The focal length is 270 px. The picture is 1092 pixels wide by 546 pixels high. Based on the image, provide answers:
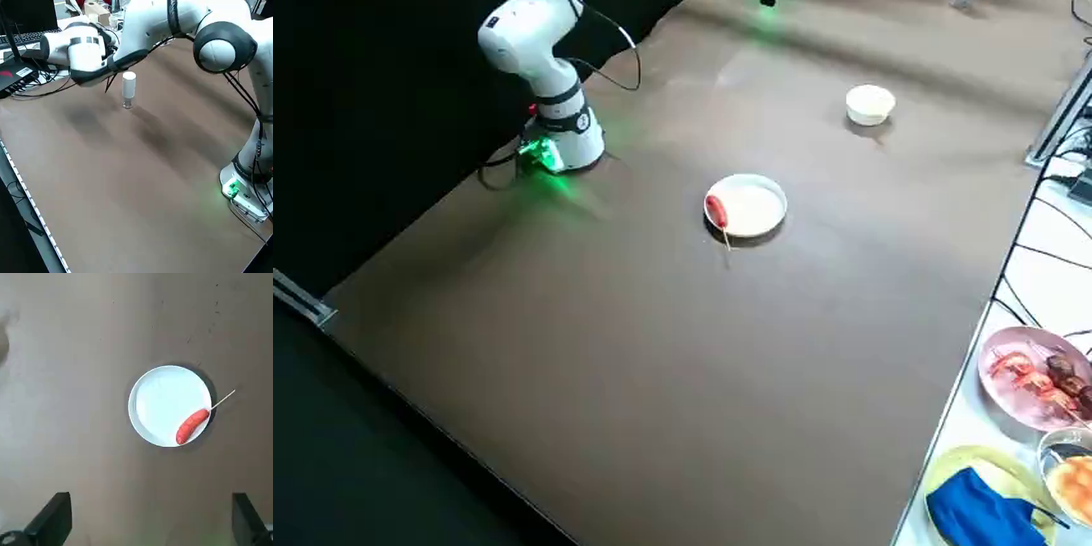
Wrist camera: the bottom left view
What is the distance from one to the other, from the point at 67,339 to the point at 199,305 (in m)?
0.295

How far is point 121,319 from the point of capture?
1.920 feet

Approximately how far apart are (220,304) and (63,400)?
40.6cm

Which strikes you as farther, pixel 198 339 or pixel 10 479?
pixel 10 479

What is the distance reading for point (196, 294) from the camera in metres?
0.560

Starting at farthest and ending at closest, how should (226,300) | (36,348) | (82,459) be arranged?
(82,459) → (36,348) → (226,300)

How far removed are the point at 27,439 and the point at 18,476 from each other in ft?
0.315

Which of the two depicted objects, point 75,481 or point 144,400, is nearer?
point 144,400

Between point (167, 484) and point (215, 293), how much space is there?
44.8cm

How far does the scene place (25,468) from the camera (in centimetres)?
67.7

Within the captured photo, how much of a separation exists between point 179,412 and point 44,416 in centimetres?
30.8

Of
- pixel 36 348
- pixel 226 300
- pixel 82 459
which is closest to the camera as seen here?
pixel 226 300

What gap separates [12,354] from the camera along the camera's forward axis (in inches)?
24.48

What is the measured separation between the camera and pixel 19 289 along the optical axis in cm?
59.1

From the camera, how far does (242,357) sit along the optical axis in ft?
1.898

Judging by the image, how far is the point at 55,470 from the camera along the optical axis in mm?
671

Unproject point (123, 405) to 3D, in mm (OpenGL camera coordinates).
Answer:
(-26, 11, -624)

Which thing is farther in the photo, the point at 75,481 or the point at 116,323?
the point at 75,481

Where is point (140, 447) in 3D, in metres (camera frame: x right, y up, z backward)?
(0.012, -0.087, -0.642)

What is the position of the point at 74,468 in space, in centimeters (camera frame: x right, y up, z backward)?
(-14.4, -13.8, -66.7)

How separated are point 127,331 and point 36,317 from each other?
0.196m

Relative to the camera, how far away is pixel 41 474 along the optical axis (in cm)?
67.6

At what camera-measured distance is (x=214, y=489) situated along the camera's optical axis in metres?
0.649
